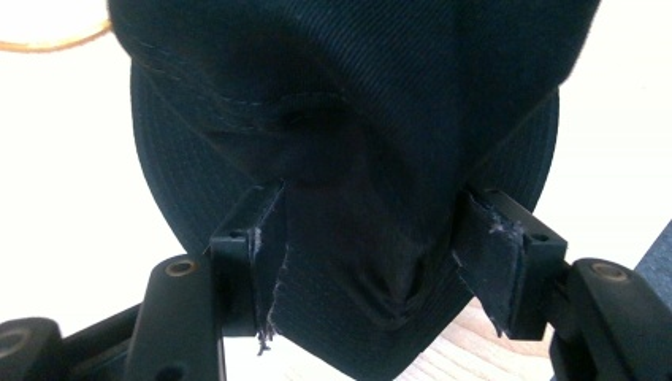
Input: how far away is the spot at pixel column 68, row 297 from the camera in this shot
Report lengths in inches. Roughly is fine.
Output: Maybe 8 in.
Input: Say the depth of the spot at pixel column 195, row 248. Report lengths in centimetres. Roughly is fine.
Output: The spot at pixel column 195, row 248 sits about 19 cm away.
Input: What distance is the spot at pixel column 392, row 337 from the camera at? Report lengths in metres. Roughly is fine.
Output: It's roughly 0.18 m from the lens.
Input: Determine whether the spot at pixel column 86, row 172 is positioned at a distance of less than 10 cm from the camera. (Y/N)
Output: N
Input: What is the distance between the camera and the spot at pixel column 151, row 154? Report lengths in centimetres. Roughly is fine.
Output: 19 cm.
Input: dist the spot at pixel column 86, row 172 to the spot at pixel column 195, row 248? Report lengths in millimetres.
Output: About 79 mm.
